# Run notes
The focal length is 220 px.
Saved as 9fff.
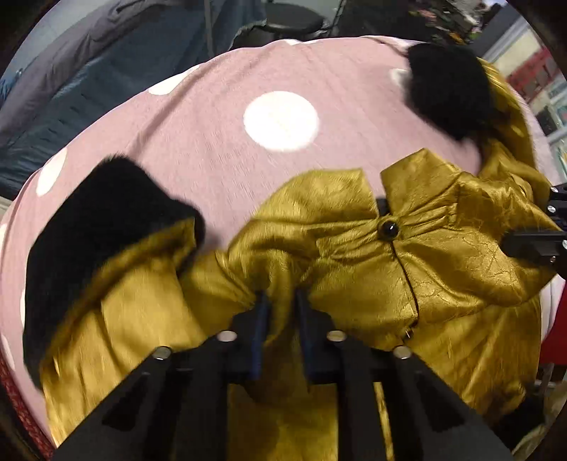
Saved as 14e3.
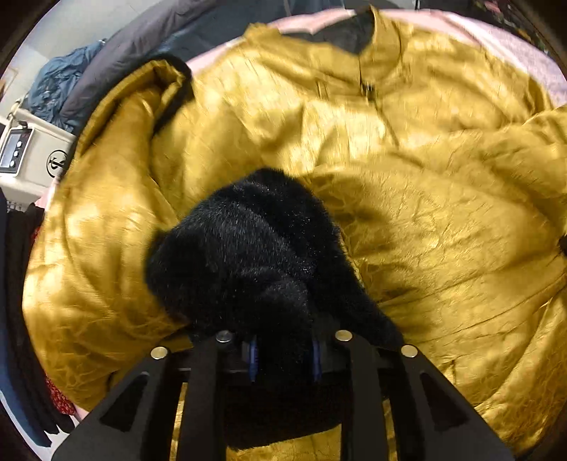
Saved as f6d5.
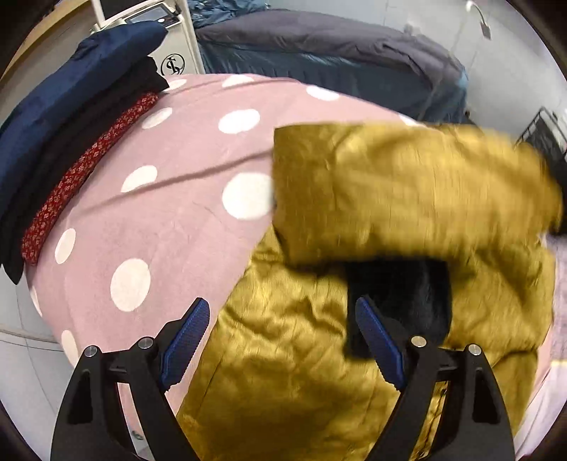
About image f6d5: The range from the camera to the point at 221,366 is 174 mm.
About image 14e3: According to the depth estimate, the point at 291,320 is 83 mm from the camera.
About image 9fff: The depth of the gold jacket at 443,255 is 115 mm.
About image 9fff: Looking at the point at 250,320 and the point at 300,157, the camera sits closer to the point at 250,320.
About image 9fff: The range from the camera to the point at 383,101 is 188 mm.
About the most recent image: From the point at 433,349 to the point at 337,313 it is 135 mm.
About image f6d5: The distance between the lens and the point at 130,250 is 232 mm.
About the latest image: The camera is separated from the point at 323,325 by 191 mm.
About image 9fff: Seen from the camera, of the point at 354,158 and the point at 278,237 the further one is the point at 354,158.
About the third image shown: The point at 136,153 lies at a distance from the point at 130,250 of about 205 mm.
